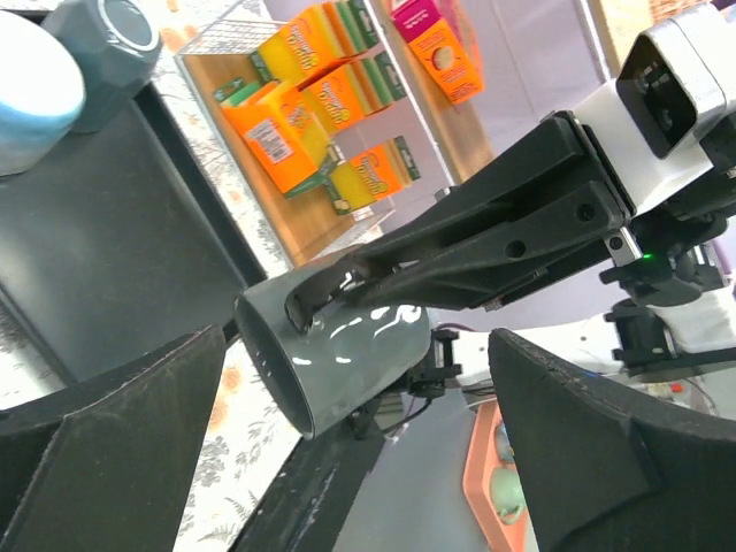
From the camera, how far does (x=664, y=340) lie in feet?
1.626

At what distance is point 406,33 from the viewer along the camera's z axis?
43.6cm

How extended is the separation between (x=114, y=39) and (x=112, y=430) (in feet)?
1.170

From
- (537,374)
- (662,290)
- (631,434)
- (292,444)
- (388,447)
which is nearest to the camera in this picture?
(631,434)

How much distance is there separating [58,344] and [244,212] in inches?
10.45

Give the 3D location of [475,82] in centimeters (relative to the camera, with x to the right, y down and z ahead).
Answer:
(12.6, -21.5, 48.7)

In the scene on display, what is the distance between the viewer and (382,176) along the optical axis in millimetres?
650

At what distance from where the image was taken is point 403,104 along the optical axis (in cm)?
69.6

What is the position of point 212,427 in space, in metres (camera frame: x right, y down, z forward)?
(-0.145, 0.145, 0.443)

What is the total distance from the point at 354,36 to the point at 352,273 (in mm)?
504

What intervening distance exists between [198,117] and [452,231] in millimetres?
432

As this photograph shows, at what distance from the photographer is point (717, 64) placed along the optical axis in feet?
0.512

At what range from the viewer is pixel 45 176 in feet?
1.232

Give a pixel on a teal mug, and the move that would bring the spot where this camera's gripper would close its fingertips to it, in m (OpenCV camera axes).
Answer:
(109, 46), offset (-0.187, -0.195, 0.188)

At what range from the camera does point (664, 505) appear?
63mm

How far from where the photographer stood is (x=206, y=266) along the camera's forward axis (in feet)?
1.602

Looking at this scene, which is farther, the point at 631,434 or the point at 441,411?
the point at 441,411

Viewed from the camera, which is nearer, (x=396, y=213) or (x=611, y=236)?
(x=611, y=236)
